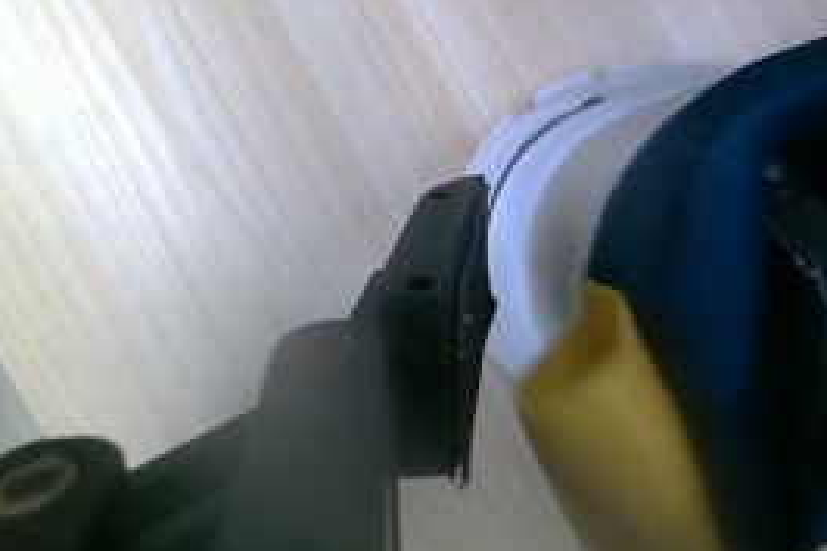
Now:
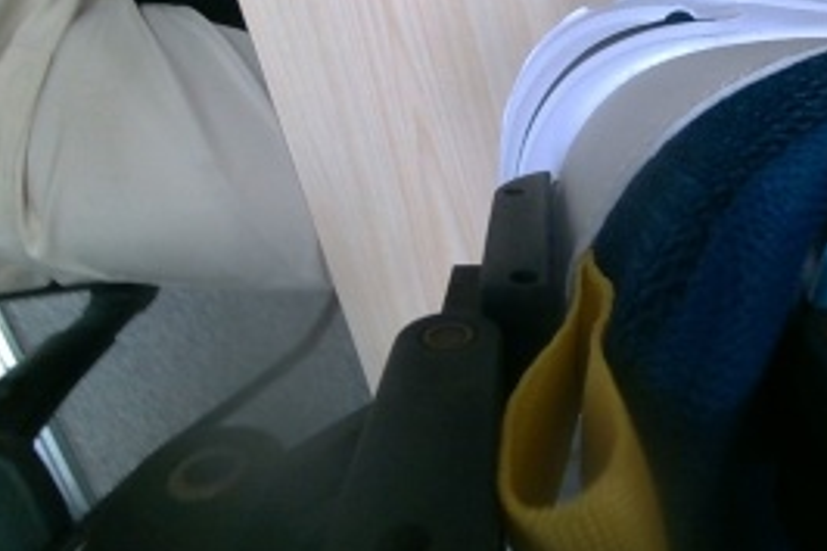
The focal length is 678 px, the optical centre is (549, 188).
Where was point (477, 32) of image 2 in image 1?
[345, 122]
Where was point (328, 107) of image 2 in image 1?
[98, 336]
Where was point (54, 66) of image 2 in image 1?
out of view
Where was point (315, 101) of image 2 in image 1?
[72, 330]
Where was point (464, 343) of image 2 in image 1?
on the gripper
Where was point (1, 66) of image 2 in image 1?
out of view
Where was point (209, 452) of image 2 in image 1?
on the gripper
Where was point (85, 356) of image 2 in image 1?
out of view
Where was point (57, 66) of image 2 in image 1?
out of view
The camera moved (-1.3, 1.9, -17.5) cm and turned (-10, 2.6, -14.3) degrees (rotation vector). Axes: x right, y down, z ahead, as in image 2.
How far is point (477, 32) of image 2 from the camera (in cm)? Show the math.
Match in image 1: (345, 122)
Lens distortion: small
Corrected for the turn = (345, 122) rotated by (10, -2.6, 14.3) degrees = (342, -57)
Shift in x = 342 - 477 = -135 px
Pixels from centre = 342 - 549 = -207 px
Depth = (focal length · move right - pixels from centre · move ahead) / shift = (678 · (-1.3) - (-207) · (-17.5)) / (-135) = (-881.4 - 3622.5) / (-135) = -4503.9 / (-135) = 33.4 cm
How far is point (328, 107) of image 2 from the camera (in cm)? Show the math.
Match in image 1: (98, 336)
Lens distortion: small
Corrected for the turn = (98, 336) rotated by (10, -2.6, 14.3) degrees = (48, 98)
Shift in x = 48 - 328 = -280 px
Pixels from centre = 48 - 549 = -501 px
Depth = (focal length · move right - pixels from centre · move ahead) / shift = (678 · (-1.3) - (-501) · (-17.5)) / (-280) = (-881.4 - 8767.5) / (-280) = -9648.9 / (-280) = 34.5 cm
